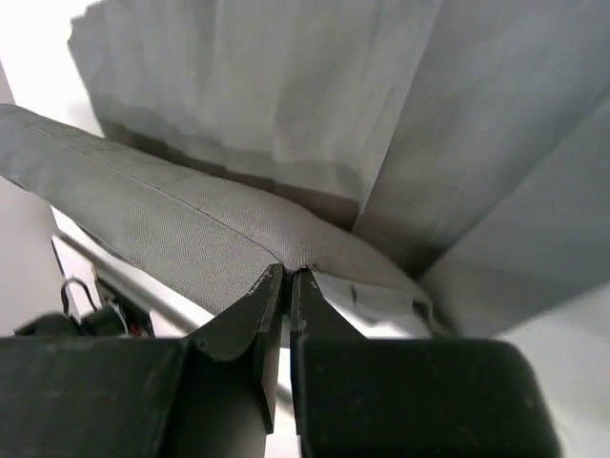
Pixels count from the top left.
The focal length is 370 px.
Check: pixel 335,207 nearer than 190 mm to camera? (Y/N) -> N.
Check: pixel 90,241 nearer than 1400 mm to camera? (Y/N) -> Y.
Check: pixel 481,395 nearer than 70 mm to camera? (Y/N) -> Y.
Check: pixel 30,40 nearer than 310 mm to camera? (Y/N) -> N.
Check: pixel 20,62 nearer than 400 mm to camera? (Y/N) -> N.
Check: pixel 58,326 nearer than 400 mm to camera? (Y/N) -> N.
